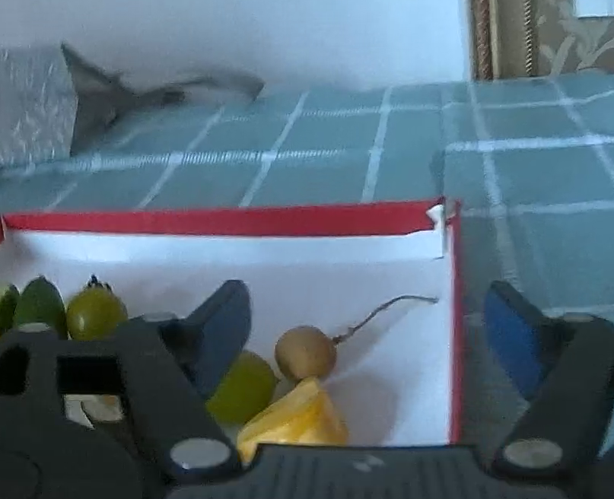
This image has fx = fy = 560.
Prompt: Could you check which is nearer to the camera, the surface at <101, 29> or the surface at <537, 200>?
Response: surface at <537, 200>

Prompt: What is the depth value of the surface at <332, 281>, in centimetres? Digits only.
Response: 31.3

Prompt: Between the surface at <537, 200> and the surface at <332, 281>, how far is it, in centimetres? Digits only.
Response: 15.4

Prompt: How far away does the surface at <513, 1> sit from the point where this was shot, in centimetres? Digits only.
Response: 58.3

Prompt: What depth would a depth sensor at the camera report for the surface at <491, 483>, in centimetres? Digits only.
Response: 5.5

